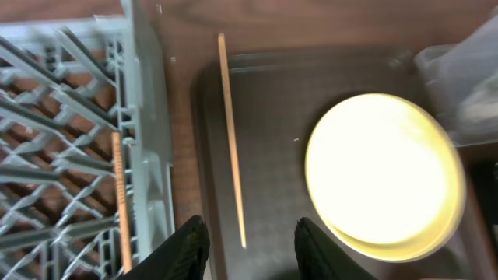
range to the yellow plate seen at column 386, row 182 (cm) = 29
the yellow plate L/R of the jaws = right
